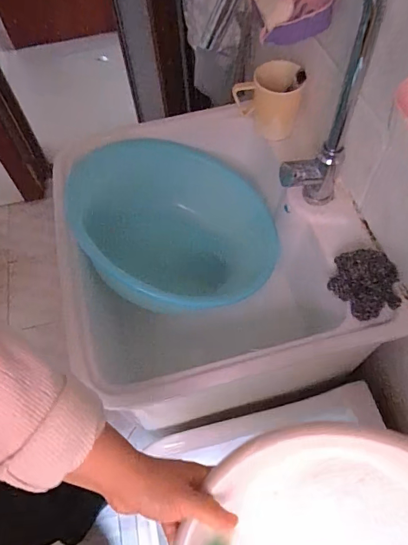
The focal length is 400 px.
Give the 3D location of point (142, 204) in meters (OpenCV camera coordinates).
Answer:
(-0.125, -0.138, 0.802)

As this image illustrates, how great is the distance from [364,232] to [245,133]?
0.975ft

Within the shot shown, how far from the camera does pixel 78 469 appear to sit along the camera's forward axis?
1.104ft

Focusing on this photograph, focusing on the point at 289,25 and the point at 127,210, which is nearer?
the point at 289,25

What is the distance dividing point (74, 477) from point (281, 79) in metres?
0.625

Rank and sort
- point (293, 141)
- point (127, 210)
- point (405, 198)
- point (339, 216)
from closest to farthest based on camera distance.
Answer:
point (405, 198), point (339, 216), point (293, 141), point (127, 210)

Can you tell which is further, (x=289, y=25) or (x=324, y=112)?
(x=324, y=112)

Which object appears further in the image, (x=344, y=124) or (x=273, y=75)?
(x=273, y=75)

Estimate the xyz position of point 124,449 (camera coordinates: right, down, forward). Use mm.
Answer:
(-72, 160, 357)

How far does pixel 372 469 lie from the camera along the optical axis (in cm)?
42.9

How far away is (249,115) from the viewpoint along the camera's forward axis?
2.386 feet

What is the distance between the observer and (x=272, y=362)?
1.733 ft

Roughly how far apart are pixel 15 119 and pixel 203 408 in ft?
4.476

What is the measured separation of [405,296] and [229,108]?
0.469 meters

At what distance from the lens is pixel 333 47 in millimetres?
594

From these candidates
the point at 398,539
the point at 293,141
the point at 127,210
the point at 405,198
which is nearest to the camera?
the point at 398,539

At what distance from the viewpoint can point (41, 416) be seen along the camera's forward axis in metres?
0.313

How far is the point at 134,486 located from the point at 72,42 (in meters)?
2.347

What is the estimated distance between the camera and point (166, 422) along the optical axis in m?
0.732

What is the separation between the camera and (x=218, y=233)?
2.742ft

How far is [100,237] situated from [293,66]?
488 mm

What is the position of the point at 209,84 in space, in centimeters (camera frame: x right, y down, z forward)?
(1.6, -51.4, 108.2)

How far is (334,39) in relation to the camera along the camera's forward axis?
0.582m
